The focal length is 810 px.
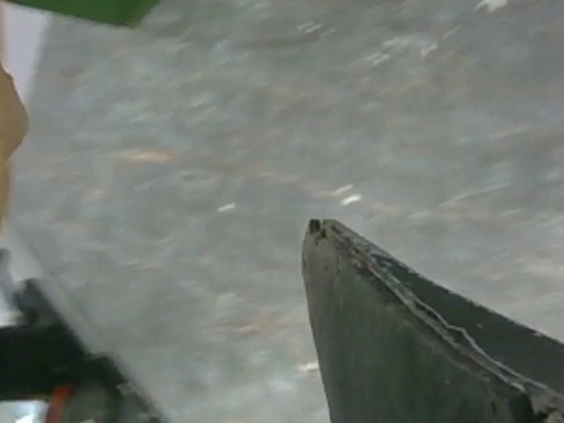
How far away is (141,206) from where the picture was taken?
628 mm

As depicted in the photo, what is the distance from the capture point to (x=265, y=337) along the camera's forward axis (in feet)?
1.678

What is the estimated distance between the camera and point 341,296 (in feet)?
0.423

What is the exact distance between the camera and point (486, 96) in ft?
1.349

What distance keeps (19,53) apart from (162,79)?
30.7cm

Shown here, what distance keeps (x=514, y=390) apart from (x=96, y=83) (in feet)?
2.179

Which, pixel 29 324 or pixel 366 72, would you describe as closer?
pixel 366 72

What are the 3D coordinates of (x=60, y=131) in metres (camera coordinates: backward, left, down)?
(-0.746, 0.210, -0.075)

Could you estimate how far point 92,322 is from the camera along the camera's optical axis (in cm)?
66.8

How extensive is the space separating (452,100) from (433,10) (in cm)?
5.1

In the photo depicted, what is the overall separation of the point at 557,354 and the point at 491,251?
12.42 inches

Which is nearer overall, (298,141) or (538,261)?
(538,261)

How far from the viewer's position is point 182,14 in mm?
610

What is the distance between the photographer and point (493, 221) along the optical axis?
403 mm

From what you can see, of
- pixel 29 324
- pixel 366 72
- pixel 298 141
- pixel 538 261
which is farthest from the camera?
pixel 29 324

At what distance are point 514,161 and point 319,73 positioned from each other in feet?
0.461

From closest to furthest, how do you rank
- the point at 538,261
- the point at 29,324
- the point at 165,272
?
the point at 538,261, the point at 165,272, the point at 29,324

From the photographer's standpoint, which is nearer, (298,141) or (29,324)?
(298,141)

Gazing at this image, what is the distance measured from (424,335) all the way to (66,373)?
61.2 centimetres

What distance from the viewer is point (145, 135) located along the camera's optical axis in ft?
2.083

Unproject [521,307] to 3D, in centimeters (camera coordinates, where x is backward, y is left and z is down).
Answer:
(-39.0, -10.3, 4.2)

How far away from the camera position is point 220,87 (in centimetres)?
56.8

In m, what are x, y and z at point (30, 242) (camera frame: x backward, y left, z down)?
(-0.775, 0.247, 0.032)
